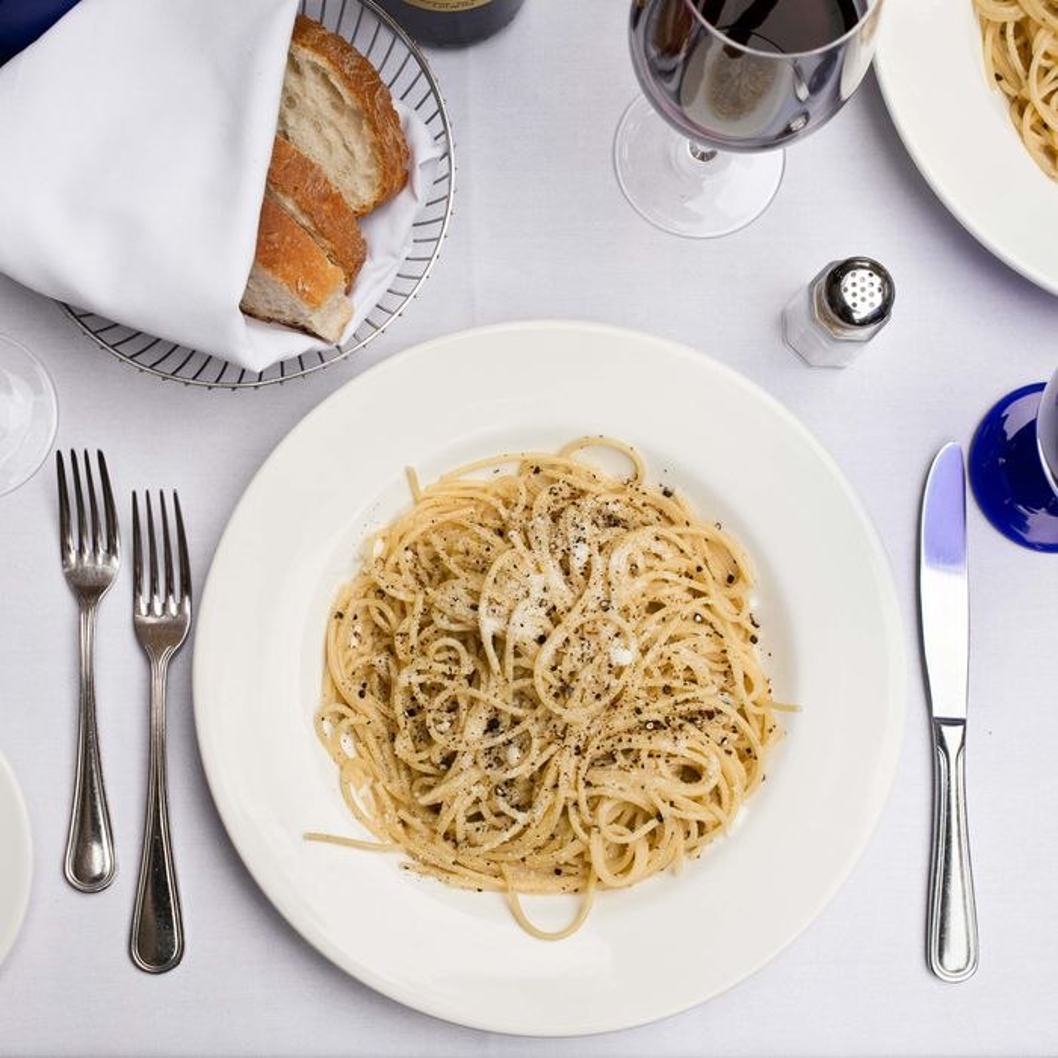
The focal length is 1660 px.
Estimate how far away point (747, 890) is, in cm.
70.5
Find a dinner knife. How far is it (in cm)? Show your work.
Pixel: (946, 711)
Opposite edges: (942, 448), (951, 978)
Apparent size = √((951 − 942)² + (978 − 448)²) = 530 px
Real size ≈ 23.5 cm
Depth = focal length × real size ÷ apparent size = 1660 × 23.5 ÷ 530 = 73.6 cm
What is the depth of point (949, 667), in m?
0.735
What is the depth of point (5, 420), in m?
0.728
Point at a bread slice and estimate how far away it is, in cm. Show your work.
Pixel: (342, 117)
Opposite edges: (296, 18), (383, 201)
Apparent size = √((383 − 296)² + (201 − 18)²) = 203 px
Real size ≈ 8.4 cm
Depth = focal length × real size ÷ apparent size = 1660 × 8.4 ÷ 203 = 68.7 cm
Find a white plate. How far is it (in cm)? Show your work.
Pixel: (794, 606)
Opposite edges: (274, 455), (830, 897)
Apparent size = √((830 − 274)² + (897 − 455)²) = 710 px
Real size ≈ 30.4 cm
Depth = focal length × real size ÷ apparent size = 1660 × 30.4 ÷ 710 = 71.1 cm
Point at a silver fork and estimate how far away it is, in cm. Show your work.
Pixel: (160, 647)
Opposite edges: (156, 969), (160, 493)
Apparent size = √((160 − 156)² + (969 − 493)²) = 476 px
Real size ≈ 20.4 cm
Depth = focal length × real size ÷ apparent size = 1660 × 20.4 ÷ 476 = 71.1 cm
